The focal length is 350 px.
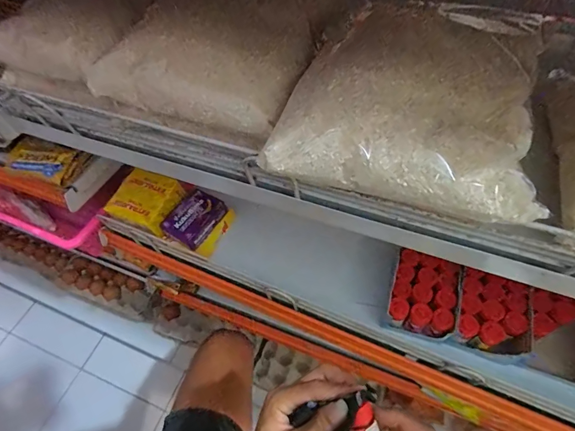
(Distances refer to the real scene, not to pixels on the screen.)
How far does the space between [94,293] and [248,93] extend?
942mm

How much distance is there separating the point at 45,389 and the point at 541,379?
123.0cm

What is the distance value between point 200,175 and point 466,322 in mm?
344

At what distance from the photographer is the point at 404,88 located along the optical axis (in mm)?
216

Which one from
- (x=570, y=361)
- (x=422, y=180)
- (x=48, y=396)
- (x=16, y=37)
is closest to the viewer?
(x=422, y=180)

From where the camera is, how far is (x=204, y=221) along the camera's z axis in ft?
1.74

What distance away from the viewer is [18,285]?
1.18 meters

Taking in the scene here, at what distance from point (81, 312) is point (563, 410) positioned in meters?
1.21

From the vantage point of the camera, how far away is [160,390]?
98.8 cm

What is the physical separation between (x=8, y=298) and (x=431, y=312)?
4.538ft

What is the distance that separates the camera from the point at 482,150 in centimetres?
19.2

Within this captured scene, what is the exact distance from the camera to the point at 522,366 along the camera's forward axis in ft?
1.37

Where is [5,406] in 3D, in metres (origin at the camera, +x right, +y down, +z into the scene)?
(-0.834, 0.563, 1.031)

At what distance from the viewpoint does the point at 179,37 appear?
0.851ft

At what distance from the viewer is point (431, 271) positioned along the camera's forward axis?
44.9 cm

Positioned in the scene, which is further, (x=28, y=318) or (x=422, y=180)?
(x=28, y=318)

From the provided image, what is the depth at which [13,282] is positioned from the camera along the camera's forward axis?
118.1 centimetres

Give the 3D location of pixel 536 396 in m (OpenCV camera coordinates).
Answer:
(0.294, 0.214, 0.411)

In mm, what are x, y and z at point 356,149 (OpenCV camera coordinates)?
(40, -38, 204)

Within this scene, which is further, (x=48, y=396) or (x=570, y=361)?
(x=48, y=396)

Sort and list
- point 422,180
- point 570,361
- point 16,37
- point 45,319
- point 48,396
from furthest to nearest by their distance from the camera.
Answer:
point 45,319
point 48,396
point 570,361
point 16,37
point 422,180

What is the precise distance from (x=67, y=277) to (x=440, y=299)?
3.329 feet
